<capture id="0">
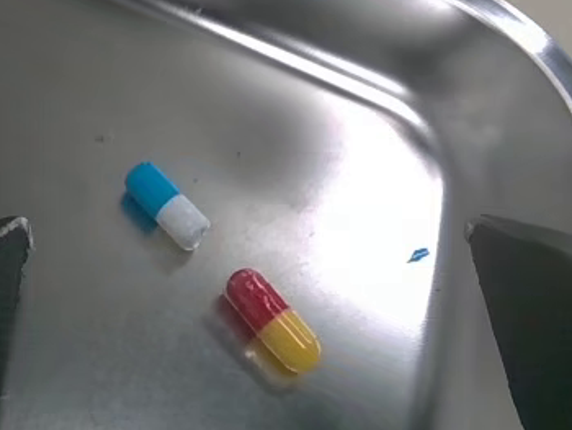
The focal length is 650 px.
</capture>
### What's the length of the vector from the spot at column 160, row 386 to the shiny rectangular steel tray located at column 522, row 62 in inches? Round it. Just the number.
4

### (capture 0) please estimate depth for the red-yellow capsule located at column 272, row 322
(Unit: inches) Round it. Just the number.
4

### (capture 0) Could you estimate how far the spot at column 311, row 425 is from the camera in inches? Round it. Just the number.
4

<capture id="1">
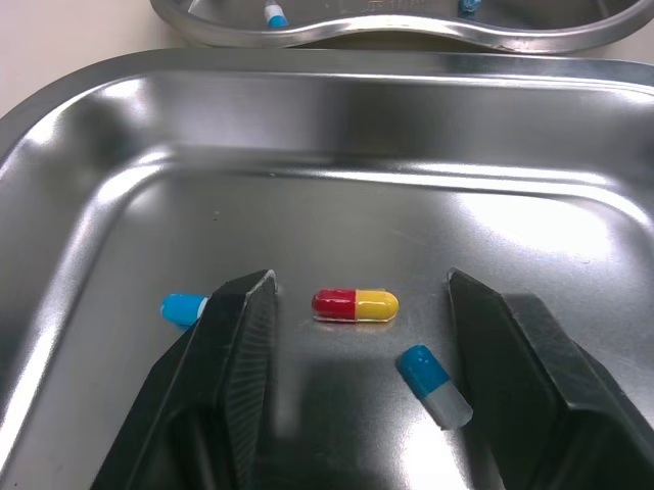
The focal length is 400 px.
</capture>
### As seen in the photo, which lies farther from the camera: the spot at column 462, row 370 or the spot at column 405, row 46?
spot at column 405, row 46

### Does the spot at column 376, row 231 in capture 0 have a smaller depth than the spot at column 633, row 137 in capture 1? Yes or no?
No.

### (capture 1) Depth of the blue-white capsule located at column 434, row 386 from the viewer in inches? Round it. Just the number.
3

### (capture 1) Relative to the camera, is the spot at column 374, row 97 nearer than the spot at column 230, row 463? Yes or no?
No.

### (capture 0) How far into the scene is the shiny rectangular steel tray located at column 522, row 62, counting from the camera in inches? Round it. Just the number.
6

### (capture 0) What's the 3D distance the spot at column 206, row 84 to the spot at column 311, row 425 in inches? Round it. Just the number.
3

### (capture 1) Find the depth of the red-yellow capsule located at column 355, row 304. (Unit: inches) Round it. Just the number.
4

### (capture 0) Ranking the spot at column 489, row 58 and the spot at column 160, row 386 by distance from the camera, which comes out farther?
spot at column 489, row 58

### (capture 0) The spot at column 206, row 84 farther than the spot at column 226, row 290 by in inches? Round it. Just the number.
1

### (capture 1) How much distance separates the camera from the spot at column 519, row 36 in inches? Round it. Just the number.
4

